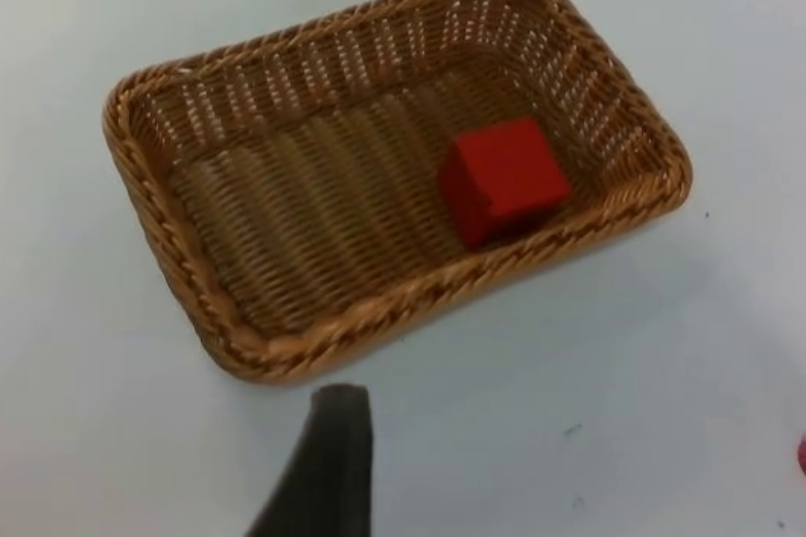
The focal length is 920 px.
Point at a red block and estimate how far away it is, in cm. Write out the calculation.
Location: (504, 183)
Endpoints: (446, 200), (552, 158)
Apparent size = √((552 − 446)² + (200 − 158)²) = 114 px
Real size ≈ 6.3 cm
Distance = focal length × real size / apparent size = 920 × 6.3 / 114 = 50.8 cm
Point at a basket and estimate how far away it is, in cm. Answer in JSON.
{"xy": [277, 157], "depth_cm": 54.8}
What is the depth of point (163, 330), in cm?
49.5
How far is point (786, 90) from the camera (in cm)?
64.2
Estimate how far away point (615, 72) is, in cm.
54.6
